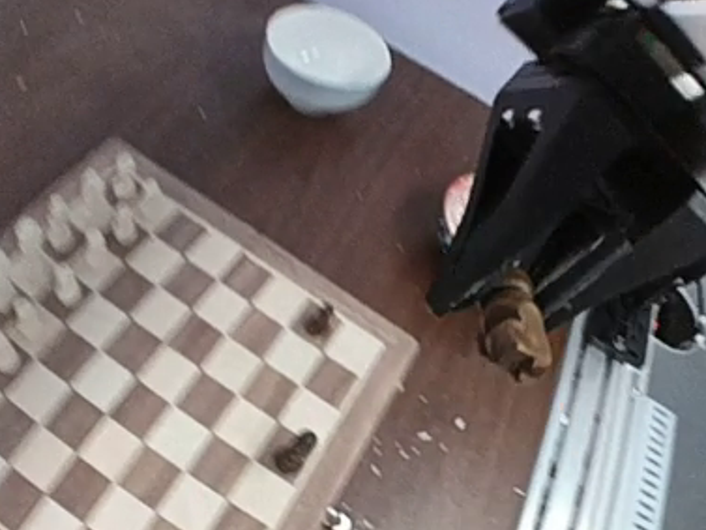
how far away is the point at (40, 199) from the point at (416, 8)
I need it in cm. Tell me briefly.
The distance separating the point at (416, 8) and the point at (40, 199) is roughly 50 centimetres.

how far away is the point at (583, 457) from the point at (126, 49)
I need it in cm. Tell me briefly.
The distance separating the point at (126, 49) and the point at (583, 457) is roughly 55 centimetres.

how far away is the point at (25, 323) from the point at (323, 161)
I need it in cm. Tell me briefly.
The distance separating the point at (323, 161) and the point at (25, 323) is roughly 30 centimetres.

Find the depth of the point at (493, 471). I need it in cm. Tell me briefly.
From the viewpoint of this photo, the point at (493, 471) is 44 centimetres away.

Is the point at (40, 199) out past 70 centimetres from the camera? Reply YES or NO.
NO

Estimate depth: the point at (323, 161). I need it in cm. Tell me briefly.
In this image, the depth of the point at (323, 161) is roughly 56 centimetres.

